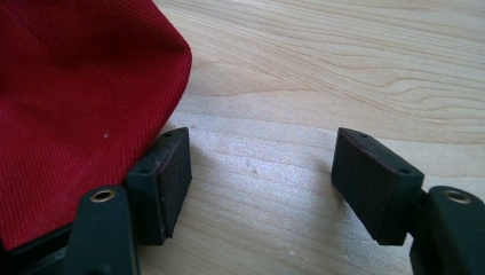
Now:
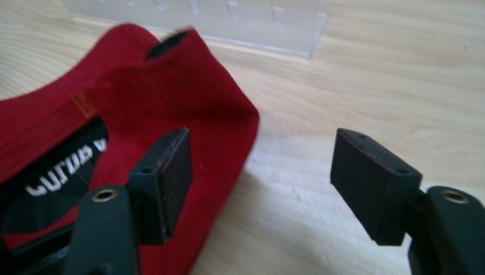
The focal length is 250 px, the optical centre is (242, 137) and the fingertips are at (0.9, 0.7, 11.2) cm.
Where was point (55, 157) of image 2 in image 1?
out of view
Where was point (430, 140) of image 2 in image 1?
[408, 92]
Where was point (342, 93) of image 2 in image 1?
[305, 40]
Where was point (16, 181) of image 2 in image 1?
out of view
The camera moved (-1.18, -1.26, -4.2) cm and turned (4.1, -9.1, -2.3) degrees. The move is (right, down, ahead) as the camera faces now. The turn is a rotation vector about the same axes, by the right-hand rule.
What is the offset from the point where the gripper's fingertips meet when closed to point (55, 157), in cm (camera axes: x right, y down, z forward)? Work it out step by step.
Same point in image 1: out of view, so can't triangulate
Estimated depth ≈ 17.5 cm
Right of the camera = (x − centre x) × depth / focal length = (55 − 242) × 17.5 / 250 = -13.1 cm
Down from the camera = (y − centre y) × depth / focal length = (157 − 137) × 17.5 / 250 = 1.4 cm
Offset = (right, down, depth) − fingertips = (-13.1, 1.4, 17.5) − (0.9, 0.7, 11.2) = (-14.0, 0.7, 6.3) cm
Between the fingers? no
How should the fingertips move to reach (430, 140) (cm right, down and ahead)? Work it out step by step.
Same point in image 1: (408, 92)
Lens distortion: small
Without the rotation = (408, 92) rotated by (-4.1, 9.1, 2.3) degrees = (472, 114)
Parallax in x = 472 − 430 = 42 px
Pixels from centre = 472 − 242 = 230 px
Depth = (focal length × move right − pixels from centre × move ahead) / parallax = (250 × (-1.18) − 230 × (-4.2)) / 42 = (-295 − (-966)) / 42 = 671 / 42 = 16.0 cm
Right of the camera ≈ 12.2 cm
Down from the camera ≈ 0.2 cm
Offset = (right, down, depth) − fingertips = (12.2, 0.2, 16.0) − (0.9, 0.7, 11.2) = (11.3, -0.5, 4.8) cm
Between the fingers? no
